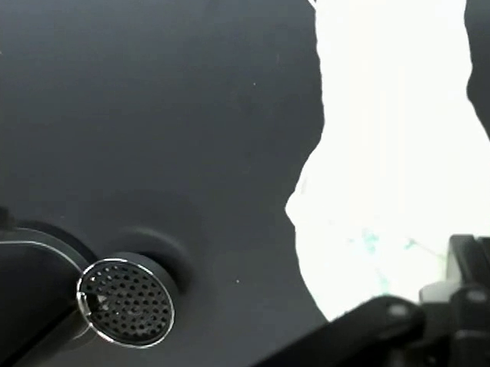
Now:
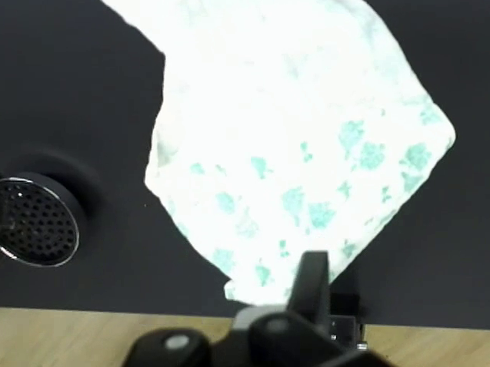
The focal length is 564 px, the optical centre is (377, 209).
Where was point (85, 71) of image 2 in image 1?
[186, 150]
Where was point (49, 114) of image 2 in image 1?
[148, 193]
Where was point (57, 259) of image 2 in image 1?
[150, 339]
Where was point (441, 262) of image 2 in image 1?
out of view
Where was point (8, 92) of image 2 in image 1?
[110, 174]
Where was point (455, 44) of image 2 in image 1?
out of view
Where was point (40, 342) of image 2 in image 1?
out of view
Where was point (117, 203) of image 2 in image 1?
[210, 279]
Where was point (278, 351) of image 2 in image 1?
on the gripper
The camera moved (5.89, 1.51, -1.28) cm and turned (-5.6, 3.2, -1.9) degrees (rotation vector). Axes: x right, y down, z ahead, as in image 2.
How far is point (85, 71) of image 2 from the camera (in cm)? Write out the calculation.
Match in image 1: (186, 150)
Lens distortion: small
Corrected for the turn = (186, 150) rotated by (5.6, -3.2, 1.9) degrees = (150, 85)
Shift in x = 150 − 85 = 65 px
Pixels from centre = 150 − 377 = -227 px
Depth = (focal length × move right − pixels from centre × move ahead) ÷ shift = (564 × 5.89 − (-227) × (-1.28)) ÷ 65 = (3321.96 − 290.56) ÷ 65 = 3031.4 ÷ 65 = 46.6 cm
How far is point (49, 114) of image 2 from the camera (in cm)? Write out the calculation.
Match in image 1: (148, 193)
Lens distortion: small
Corrected for the turn = (148, 193) rotated by (5.6, -3.2, 1.9) degrees = (110, 128)
Shift in x = 110 − 49 = 61 px
Pixels from centre = 110 − 377 = -267 px
Depth = (focal length × move right − pixels from centre × move ahead) ÷ shift = (564 × 5.89 − (-267) × (-1.28)) ÷ 61 = (3321.96 − 341.76) ÷ 61 = 2980.2 ÷ 61 = 48.9 cm
